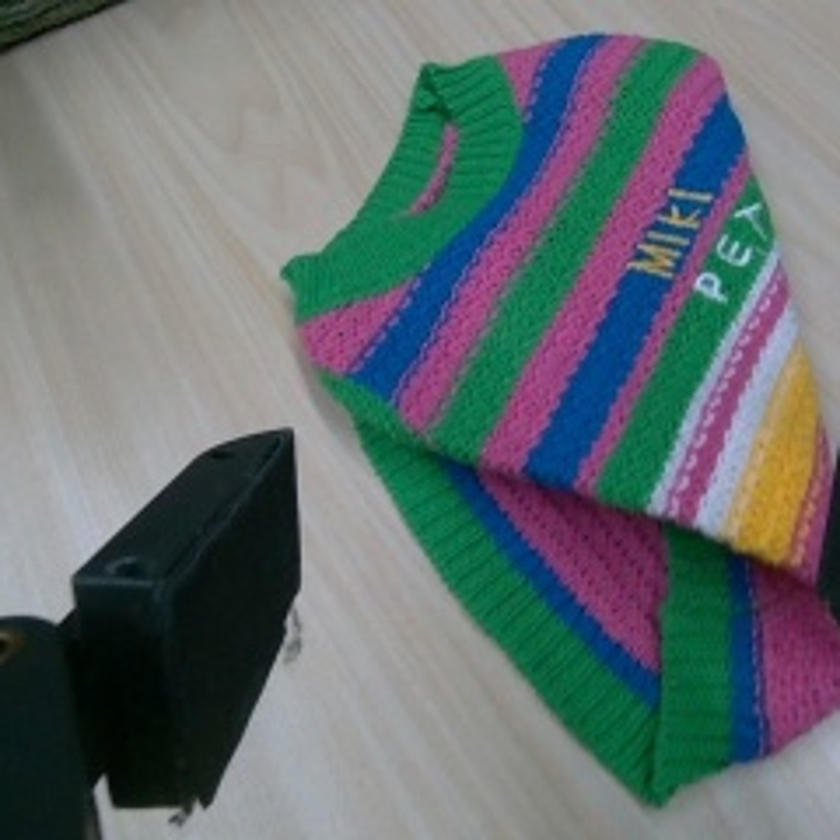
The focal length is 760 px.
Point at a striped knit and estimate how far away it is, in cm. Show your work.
Pixel: (544, 316)
Edge pixels: (388, 485), (800, 348)
Span in pixels = sqrt((800 - 388)^2 + (485 - 348)^2) = 434 px
True span: about 11.7 cm
Distance from the camera = focal length * true span / span in pixels = 760 * 11.7 / 434 = 20.5 cm
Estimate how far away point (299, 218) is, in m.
0.261
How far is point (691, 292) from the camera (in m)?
0.208
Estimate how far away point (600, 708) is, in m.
0.185
